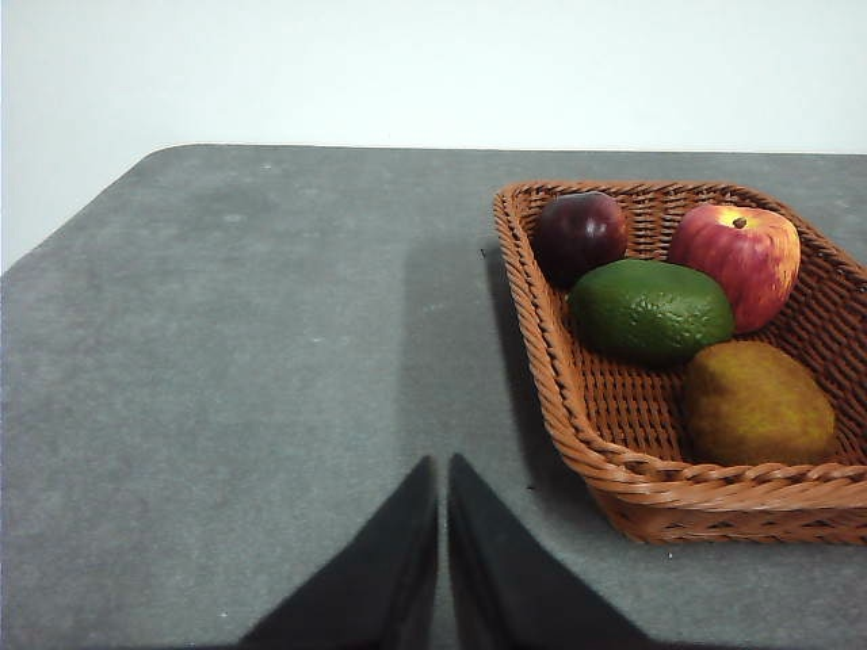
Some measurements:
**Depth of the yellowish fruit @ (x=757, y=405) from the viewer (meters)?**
0.259 meters

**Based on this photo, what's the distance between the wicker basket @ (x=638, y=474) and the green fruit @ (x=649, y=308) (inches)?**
4.8 inches

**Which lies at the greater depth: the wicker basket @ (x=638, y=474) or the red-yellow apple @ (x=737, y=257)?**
The red-yellow apple

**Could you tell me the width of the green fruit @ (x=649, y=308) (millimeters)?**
57 millimeters

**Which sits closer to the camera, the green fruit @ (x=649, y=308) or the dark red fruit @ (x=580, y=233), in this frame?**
The green fruit

